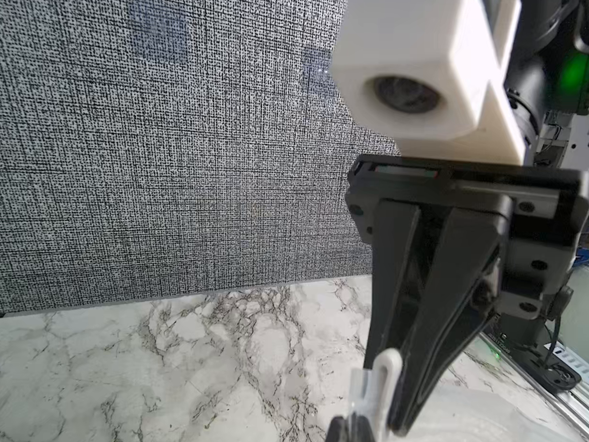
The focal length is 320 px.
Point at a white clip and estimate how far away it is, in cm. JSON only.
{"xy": [372, 384], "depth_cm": 10.6}
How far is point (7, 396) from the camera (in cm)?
32.2
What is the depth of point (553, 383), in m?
0.457
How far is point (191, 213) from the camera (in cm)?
53.2
